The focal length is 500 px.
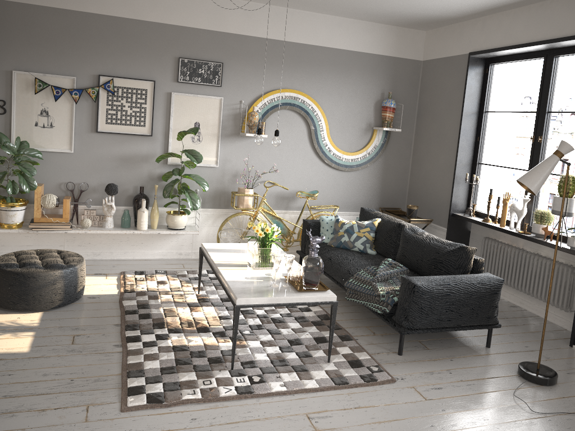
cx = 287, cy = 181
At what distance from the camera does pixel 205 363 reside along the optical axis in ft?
10.9

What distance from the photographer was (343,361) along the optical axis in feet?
11.6

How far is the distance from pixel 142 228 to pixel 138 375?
242 centimetres

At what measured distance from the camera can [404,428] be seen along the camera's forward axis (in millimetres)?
2817

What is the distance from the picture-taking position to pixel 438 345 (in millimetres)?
3980

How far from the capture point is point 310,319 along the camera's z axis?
4237 millimetres

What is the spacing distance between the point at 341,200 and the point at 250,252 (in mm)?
2647

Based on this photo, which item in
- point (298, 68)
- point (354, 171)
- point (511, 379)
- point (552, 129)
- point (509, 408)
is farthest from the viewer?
point (552, 129)

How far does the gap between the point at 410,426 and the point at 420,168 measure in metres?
4.03

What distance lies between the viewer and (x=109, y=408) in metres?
2.76

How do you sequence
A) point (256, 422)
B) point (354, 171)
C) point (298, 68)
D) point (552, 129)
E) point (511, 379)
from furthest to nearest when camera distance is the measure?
point (552, 129), point (354, 171), point (298, 68), point (511, 379), point (256, 422)

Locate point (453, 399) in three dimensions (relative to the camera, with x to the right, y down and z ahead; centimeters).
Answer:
(106, 140, 318)

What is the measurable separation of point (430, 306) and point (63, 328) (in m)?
2.73

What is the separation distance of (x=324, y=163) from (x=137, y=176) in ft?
7.38

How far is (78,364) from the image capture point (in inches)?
126

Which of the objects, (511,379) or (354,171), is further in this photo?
(354,171)

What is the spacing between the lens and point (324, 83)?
239 inches

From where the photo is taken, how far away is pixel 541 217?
4.66 meters

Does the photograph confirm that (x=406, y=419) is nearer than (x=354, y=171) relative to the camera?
Yes

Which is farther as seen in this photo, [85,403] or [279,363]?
[279,363]

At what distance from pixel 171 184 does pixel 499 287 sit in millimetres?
3385

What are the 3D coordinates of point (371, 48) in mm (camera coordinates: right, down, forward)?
(1051, -1666, 6218)

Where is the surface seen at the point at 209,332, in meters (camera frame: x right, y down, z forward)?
(-0.60, 1.16, 3.81)
